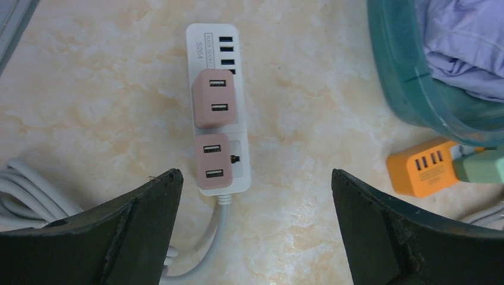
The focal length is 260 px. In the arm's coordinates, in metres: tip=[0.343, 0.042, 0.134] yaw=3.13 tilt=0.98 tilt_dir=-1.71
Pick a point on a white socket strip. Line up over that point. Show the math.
White socket strip: pixel (209, 41)
Where the gripper would land: (237, 173)
Error right in the picture ≈ -0.028 m
Error up in the picture ≈ 0.121 m
Picture right, in the arm's axes = (cos(yaw), sin(yaw)) = (cos(3.13), sin(3.13)) = (-1.000, 0.012)
Picture up, in the arm's axes = (-sin(yaw), cos(yaw)) = (-0.012, -1.000)
Move = error right · picture right + error up · picture up = -0.028 · (-1.000, 0.012) + 0.121 · (-0.012, -1.000) = (0.027, -0.121) m
Goal = tip + move = (0.343, 0.042) + (0.027, -0.121) = (0.370, -0.079) m
Length of the move = √(0.027² + (-0.121)²) = 0.124 m
Lined up already (within 0.02 m)? 0.124 ≥ 0.02, so no
